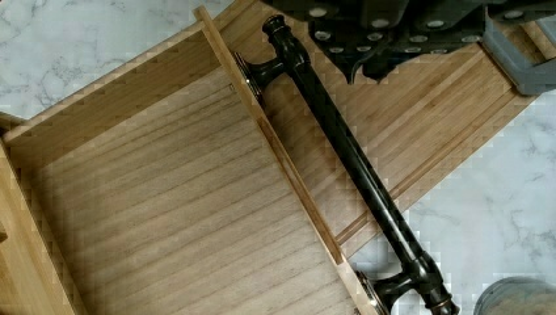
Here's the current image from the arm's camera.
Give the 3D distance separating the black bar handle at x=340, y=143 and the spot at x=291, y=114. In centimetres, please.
8.8 cm.

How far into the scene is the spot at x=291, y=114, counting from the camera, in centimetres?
43.3 cm.

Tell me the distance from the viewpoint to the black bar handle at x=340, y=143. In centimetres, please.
36.3 cm.

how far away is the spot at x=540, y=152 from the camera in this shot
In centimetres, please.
41.4 cm.

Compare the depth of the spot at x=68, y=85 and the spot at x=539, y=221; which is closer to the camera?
The spot at x=539, y=221.

